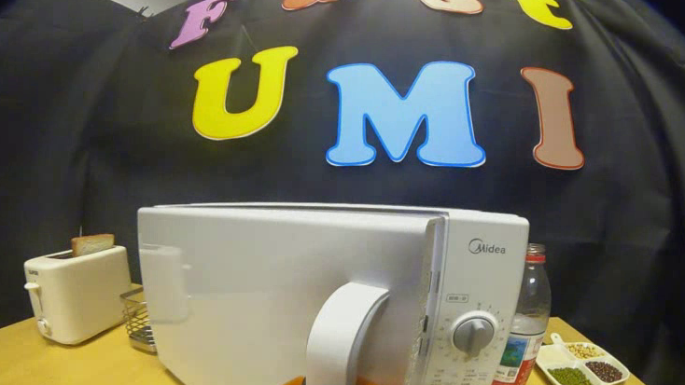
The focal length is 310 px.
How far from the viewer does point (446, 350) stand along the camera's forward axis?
0.215 meters

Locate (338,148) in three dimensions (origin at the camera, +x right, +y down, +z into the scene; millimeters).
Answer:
(-8, -105, 630)

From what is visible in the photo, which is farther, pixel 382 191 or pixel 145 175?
pixel 145 175

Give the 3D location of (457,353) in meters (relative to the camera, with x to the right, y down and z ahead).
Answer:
(0.102, 0.151, 0.212)

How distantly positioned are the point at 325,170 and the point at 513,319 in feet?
1.613

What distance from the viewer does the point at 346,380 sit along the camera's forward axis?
0.298ft

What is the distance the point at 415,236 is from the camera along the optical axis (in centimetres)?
11.1

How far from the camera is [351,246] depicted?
4.85 inches

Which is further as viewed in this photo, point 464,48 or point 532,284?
point 464,48

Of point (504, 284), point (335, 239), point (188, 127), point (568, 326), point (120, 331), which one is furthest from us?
point (188, 127)

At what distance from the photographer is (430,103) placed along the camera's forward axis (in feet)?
1.966

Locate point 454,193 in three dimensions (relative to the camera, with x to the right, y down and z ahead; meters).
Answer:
(0.220, -0.006, 0.576)

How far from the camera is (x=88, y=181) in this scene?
0.730 meters

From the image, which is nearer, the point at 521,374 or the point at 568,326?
the point at 521,374

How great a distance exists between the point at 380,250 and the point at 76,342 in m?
0.513

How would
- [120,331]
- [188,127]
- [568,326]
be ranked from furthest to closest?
[188,127] → [568,326] → [120,331]

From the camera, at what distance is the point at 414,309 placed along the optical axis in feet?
0.355

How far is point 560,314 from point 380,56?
0.774 metres

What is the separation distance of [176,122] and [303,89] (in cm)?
35.1

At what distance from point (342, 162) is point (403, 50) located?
0.345 m

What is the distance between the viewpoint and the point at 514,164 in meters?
0.558

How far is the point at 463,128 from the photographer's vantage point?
58.1 cm

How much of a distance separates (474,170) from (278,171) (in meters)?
0.404
